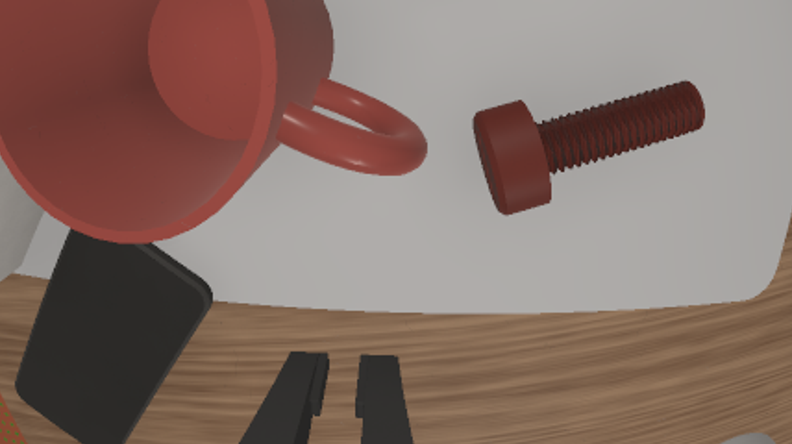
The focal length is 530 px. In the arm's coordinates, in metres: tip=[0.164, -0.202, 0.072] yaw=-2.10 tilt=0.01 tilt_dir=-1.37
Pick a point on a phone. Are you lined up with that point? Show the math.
Phone: pixel (108, 337)
Going straight down, the gripper lands at: (367, 203)
Offset right in the picture ≈ -0.124 m
Offset up in the picture ≈ -0.069 m
Picture right, in the arm's axes = (cos(yaw), sin(yaw)) = (cos(-2.10), sin(-2.10)) = (-0.505, -0.863)
Picture up, in the arm's axes = (-sin(yaw), cos(yaw)) = (0.863, -0.505)
Move = offset right × picture right + offset up × picture up = -0.124 × (-0.505, -0.863) + (-0.069) × (0.863, -0.505) = (0.003, 0.142) m
Goal = tip + move = (0.164, -0.202) + (0.003, 0.142) = (0.167, -0.060) m
Distance to move = √(0.003² + 0.142²) = 0.142 m
Lined up (within 0.02 m)? 0.142 ≥ 0.02, so no
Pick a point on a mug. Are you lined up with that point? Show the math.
Mug: pixel (163, 69)
Going straight down, the gripper lands at: (367, 203)
Offset right in the picture ≈ -0.079 m
Offset up in the picture ≈ 0.054 m
Picture right, in the arm's axes = (cos(yaw), sin(yaw)) = (cos(-2.10), sin(-2.10)) = (-0.505, -0.863)
Picture up, in the arm's axes = (-sin(yaw), cos(yaw)) = (0.863, -0.505)
Move = offset right × picture right + offset up × picture up = -0.079 × (-0.505, -0.863) + 0.054 × (0.863, -0.505) = (0.086, 0.041) m
Goal = tip + move = (0.164, -0.202) + (0.086, 0.041) = (0.250, -0.161) m
Distance to move = √(0.086² + 0.041²) = 0.095 m
Lined up (within 0.02 m)? 0.095 ≥ 0.02, so no
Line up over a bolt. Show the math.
Bolt: pixel (574, 139)
Going straight down, the gripper lands at: (367, 203)
Offset right in the picture ≈ 0.072 m
Offset up in the picture ≈ 0.034 m
Picture right, in the arm's axes = (cos(yaw), sin(yaw)) = (cos(-2.10), sin(-2.10)) = (-0.505, -0.863)
Picture up, in the arm's axes = (-sin(yaw), cos(yaw)) = (0.863, -0.505)
Move = offset right × picture right + offset up × picture up = 0.072 × (-0.505, -0.863) + 0.034 × (0.863, -0.505) = (-0.007, -0.079) m
Goal = tip + move = (0.164, -0.202) + (-0.007, -0.079) = (0.157, -0.281) m
Distance to move = √((-0.007)² + (-0.079)²) = 0.079 m
Lined up already (within 0.02 m)? 0.079 ≥ 0.02, so no
